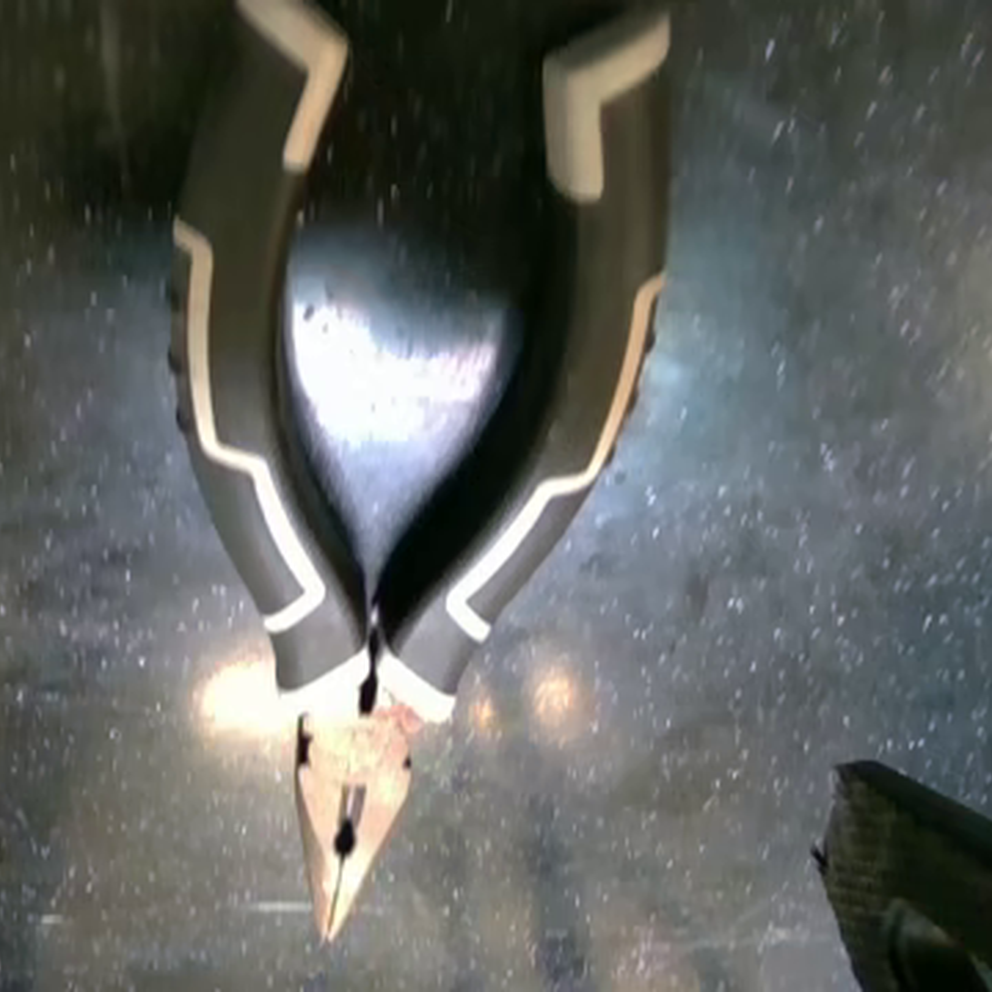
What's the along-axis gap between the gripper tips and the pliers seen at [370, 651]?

44 millimetres

